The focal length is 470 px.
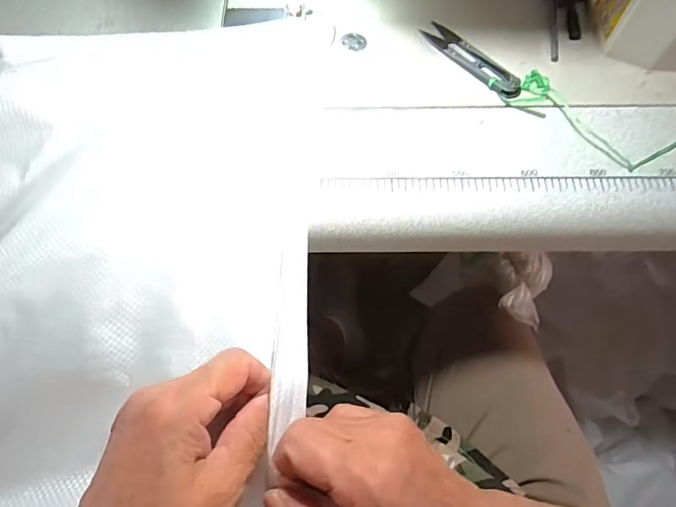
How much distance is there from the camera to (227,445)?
21.2cm

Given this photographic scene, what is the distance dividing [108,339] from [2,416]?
0.07 metres

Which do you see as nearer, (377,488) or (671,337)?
(377,488)

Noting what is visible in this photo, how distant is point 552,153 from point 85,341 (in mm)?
330

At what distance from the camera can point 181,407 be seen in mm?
195

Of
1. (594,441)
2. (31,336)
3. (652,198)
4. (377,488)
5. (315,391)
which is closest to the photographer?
(377,488)

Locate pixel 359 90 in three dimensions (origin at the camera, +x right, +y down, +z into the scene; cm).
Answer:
(1.7, -13.0, 37.6)

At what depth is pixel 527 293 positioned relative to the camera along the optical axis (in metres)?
0.49

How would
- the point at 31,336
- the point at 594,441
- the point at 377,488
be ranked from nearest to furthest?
the point at 377,488 → the point at 31,336 → the point at 594,441

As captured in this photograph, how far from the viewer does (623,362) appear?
22.95 inches

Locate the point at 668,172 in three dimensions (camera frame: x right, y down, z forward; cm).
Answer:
(23.5, -5.8, 33.5)

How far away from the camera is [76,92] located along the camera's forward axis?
30.9cm

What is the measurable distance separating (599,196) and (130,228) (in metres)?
0.31

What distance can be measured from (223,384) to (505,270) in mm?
367

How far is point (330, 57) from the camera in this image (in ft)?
1.28

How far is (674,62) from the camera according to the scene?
36.8 centimetres

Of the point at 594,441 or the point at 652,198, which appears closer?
the point at 652,198

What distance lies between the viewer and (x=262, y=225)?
306mm

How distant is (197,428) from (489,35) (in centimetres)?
37.6

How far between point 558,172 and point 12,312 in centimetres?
35.7

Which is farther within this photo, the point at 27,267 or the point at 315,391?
the point at 315,391

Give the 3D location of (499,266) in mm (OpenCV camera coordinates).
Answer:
(172, 13, 498)

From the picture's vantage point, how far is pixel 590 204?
0.33m
